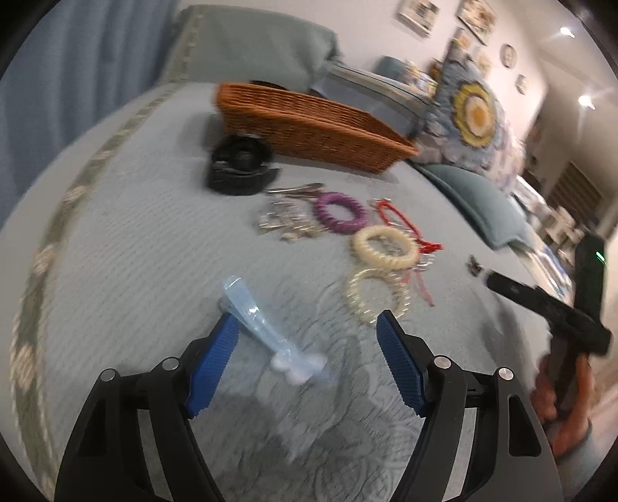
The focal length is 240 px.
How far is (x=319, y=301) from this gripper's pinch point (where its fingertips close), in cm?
1.9

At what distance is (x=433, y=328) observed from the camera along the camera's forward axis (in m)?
0.160

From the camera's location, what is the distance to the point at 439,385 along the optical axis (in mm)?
61

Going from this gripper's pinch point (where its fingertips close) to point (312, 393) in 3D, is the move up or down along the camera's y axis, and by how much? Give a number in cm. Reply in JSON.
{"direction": "down", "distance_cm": 3.6}

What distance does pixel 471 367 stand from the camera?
0.142m

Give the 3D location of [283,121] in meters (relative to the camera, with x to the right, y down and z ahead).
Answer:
(-0.026, -0.139, 0.219)

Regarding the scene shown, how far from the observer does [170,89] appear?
0.555 metres

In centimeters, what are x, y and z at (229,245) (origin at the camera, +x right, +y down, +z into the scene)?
(-5.4, -0.7, 15.5)

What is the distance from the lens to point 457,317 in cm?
17.7

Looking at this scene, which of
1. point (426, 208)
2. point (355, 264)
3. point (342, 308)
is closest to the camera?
point (342, 308)

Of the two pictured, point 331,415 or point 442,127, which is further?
point 442,127

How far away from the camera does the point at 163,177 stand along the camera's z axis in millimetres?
186

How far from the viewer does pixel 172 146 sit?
23.1cm

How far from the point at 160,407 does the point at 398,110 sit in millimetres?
769

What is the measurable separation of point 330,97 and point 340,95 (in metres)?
0.069

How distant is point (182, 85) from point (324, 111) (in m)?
0.691

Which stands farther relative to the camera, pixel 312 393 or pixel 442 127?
pixel 442 127

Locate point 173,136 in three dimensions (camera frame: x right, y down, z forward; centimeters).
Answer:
(-18.1, -15.8, 25.1)

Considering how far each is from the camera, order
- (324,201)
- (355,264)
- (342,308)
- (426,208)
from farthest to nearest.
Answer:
(426,208) → (324,201) → (355,264) → (342,308)

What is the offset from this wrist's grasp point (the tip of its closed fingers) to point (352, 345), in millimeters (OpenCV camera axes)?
(26, 18, 2)

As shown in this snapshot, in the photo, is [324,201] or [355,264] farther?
[324,201]

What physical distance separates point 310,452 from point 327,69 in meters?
1.320

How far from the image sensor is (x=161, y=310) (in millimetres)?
110

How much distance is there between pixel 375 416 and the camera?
0.343ft

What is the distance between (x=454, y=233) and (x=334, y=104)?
309 millimetres

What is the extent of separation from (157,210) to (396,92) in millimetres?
759

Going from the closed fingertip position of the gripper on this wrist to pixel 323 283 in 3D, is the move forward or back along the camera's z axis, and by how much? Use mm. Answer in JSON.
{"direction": "forward", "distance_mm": 28}
